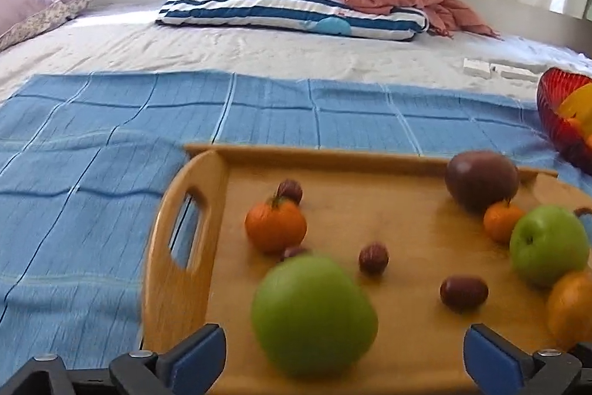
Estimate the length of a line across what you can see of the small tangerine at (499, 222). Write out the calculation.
Real size ≈ 3.2 cm
Edge pixels: (491, 239), (510, 203)
Apparent size = sqrt((510 - 491)^2 + (239 - 203)^2) = 41 px
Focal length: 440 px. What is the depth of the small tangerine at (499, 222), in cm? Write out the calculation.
Depth = focal length * real size / apparent size = 440 * 3.2 / 41 = 34.3 cm
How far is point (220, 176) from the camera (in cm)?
35.5
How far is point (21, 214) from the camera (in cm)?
29.2
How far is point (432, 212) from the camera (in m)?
0.364
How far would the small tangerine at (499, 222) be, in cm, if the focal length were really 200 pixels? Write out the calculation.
Depth = focal length * real size / apparent size = 200 * 3.2 / 41 = 15.6 cm
